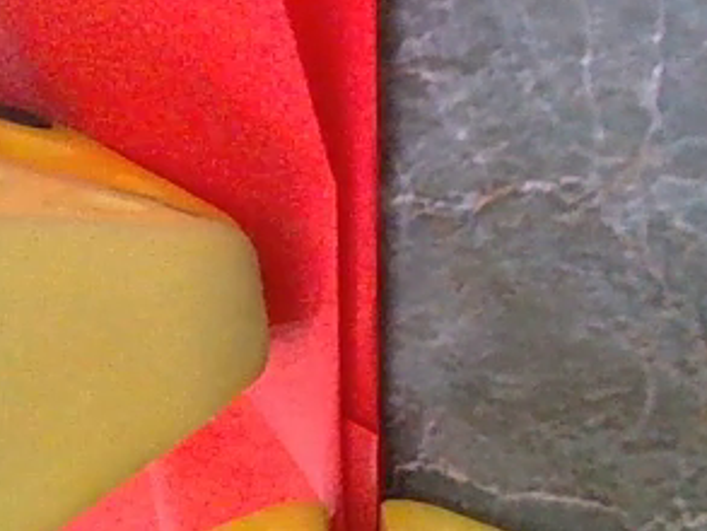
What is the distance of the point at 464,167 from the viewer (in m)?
0.081

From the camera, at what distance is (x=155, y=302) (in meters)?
0.078

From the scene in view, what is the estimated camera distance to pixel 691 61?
6.7cm

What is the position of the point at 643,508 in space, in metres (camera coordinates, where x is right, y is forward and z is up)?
(0.023, 0.077, -0.019)

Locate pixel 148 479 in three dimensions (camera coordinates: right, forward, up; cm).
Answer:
(-2.4, 11.2, -2.5)

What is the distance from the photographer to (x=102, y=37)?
0.099 metres

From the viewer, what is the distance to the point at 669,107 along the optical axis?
69mm

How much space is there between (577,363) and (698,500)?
0.045 feet

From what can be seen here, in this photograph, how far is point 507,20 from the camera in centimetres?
7.6

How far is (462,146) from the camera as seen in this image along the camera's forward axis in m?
0.081

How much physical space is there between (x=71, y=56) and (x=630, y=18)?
0.062m

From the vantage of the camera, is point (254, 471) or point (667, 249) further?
point (254, 471)

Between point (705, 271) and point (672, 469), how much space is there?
16 millimetres

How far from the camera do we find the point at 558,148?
0.075 m

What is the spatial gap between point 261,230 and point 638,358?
0.037 metres

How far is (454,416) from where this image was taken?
88 mm

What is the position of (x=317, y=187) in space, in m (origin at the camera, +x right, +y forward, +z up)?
(-0.003, 0.086, 0.007)

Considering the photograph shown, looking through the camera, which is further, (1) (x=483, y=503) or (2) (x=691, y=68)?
(1) (x=483, y=503)

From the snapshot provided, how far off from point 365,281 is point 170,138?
2.6 cm

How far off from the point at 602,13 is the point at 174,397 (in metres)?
0.046
